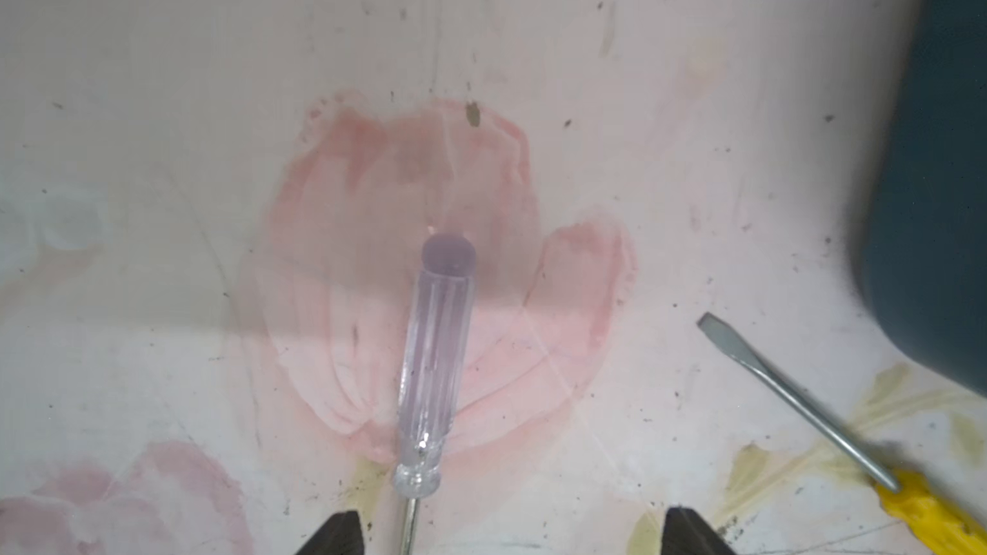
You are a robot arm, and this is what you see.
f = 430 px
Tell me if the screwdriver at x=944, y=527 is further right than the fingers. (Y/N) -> Y
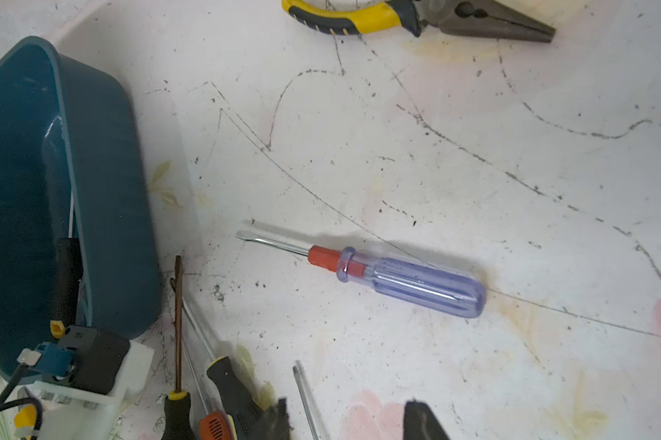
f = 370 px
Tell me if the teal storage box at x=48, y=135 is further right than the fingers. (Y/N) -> N
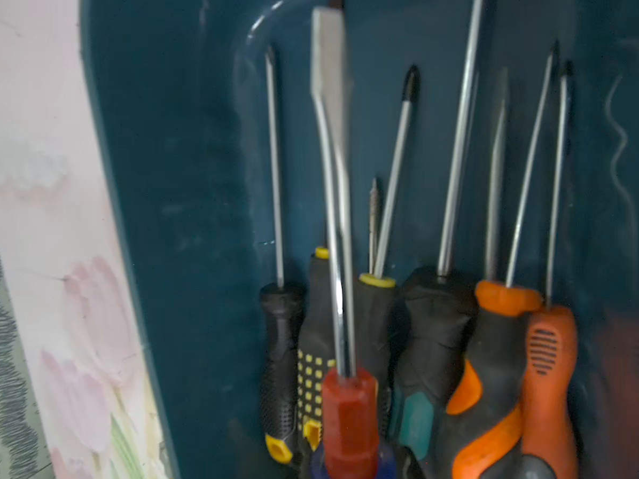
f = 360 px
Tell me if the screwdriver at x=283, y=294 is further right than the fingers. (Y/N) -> N
